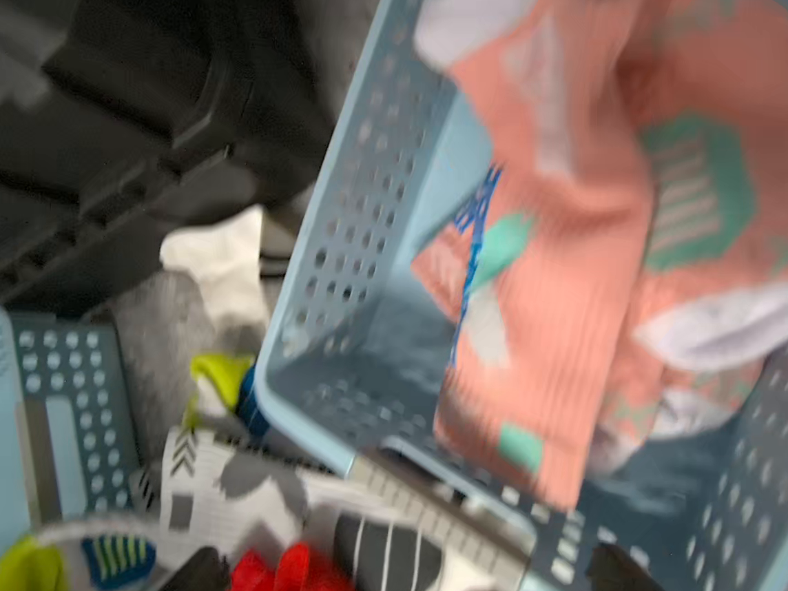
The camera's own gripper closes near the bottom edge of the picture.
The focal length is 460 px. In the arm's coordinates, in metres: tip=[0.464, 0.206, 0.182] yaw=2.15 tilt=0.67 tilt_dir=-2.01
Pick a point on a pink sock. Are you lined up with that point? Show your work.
Pink sock: pixel (563, 231)
Spot straight below the gripper: (516, 460)
Error right in the image ≈ 0.022 m
Error up in the image ≈ 0.088 m
Image right, in the arm's axes = (cos(yaw), sin(yaw)) = (cos(2.15), sin(2.15)) = (-0.547, 0.837)
Image up, in the arm's axes = (-sin(yaw), cos(yaw)) = (-0.837, -0.547)
Move = error right × image right + error up × image up = 0.022 × (-0.547, 0.837) + 0.088 × (-0.837, -0.547) = (-0.086, -0.030) m
Target = tip + move = (0.464, 0.206) + (-0.086, -0.030) = (0.378, 0.176) m
Distance to move = √((-0.086)² + (-0.030)²) = 0.091 m
Lined up (within 0.02 m)? 0.091 ≥ 0.02, so no
